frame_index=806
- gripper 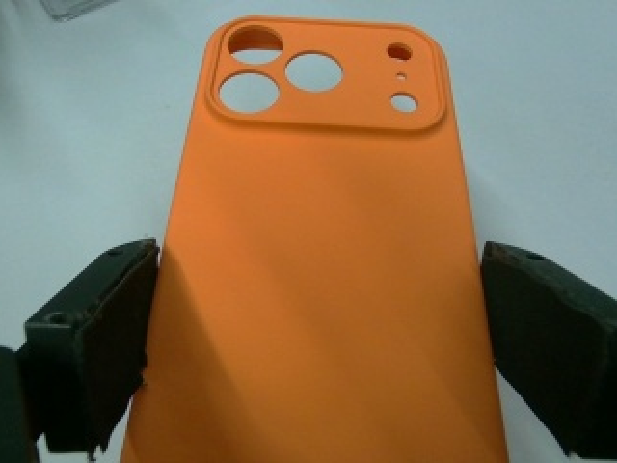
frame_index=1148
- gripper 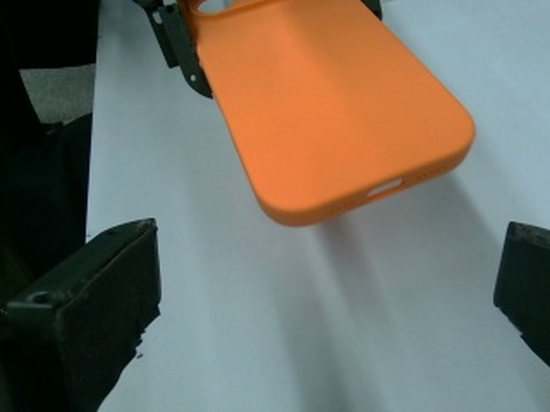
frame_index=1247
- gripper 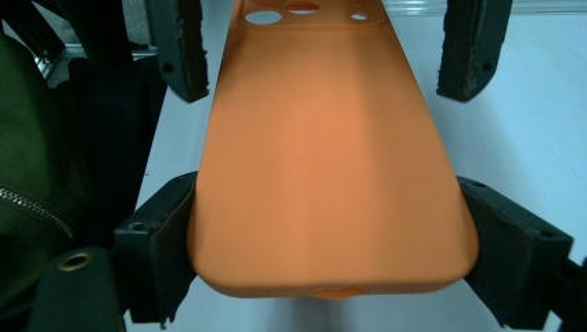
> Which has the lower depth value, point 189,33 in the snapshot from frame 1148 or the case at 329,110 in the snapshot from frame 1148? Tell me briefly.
Looks like the case at 329,110 in the snapshot from frame 1148.
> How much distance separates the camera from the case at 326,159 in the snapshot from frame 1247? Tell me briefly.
It's 0.086 meters away.
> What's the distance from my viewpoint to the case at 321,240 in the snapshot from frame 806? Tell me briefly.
0.087 meters.
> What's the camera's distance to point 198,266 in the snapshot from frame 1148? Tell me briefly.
0.188 meters, roughly.
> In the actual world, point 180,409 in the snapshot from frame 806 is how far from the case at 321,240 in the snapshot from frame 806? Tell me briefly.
0.041 meters or so.
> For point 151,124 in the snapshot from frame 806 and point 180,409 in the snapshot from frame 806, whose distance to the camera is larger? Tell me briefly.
The farther one is point 151,124 in the snapshot from frame 806.
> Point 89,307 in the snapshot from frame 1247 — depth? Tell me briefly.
0.048 meters from the camera.
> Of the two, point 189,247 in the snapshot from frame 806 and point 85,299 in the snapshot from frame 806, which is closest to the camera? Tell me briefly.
Pretty sure it's point 85,299 in the snapshot from frame 806.
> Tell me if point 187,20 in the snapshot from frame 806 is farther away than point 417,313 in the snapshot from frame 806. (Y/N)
Y
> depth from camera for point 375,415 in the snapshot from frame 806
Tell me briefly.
Around 0.073 meters.
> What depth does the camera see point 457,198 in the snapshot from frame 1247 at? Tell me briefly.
Roughly 0.078 meters.
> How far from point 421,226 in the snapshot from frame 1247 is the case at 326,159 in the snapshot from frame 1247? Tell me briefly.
About 0.030 meters.
